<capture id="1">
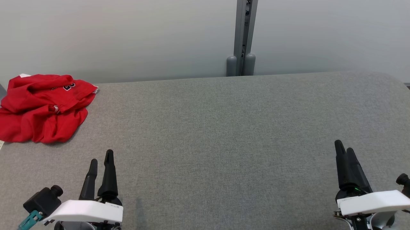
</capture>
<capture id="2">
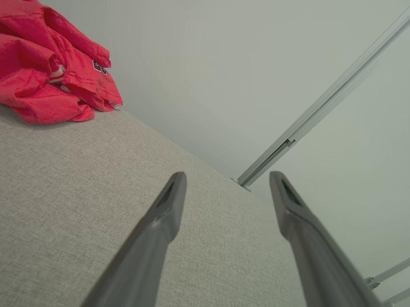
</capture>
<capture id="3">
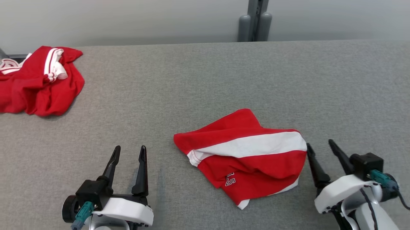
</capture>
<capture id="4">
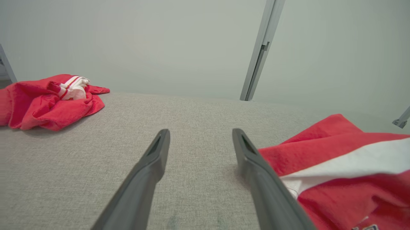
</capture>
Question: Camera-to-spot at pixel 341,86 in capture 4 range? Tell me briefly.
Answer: Somewhere near 746 mm.

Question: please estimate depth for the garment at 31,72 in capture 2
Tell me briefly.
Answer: 260 mm or so.

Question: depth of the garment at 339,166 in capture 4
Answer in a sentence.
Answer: The depth is 152 mm.

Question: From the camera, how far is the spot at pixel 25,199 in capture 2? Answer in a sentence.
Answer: The spot at pixel 25,199 in capture 2 sits about 201 mm away.

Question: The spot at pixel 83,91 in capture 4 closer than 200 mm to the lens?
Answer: No

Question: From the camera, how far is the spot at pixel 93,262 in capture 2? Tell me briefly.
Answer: Roughly 195 mm.

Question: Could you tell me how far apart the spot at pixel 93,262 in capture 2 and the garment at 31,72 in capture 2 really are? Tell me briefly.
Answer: Roughly 227 mm.

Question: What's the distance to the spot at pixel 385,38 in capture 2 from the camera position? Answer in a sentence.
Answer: Its depth is about 489 mm.

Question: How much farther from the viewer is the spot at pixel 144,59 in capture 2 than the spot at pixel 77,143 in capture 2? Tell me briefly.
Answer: 344 mm more distance.

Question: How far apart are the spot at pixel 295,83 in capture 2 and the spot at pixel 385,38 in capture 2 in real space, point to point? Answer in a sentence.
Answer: It comes to 258 mm.

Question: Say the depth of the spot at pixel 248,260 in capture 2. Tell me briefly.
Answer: Roughly 306 mm from the viewpoint.

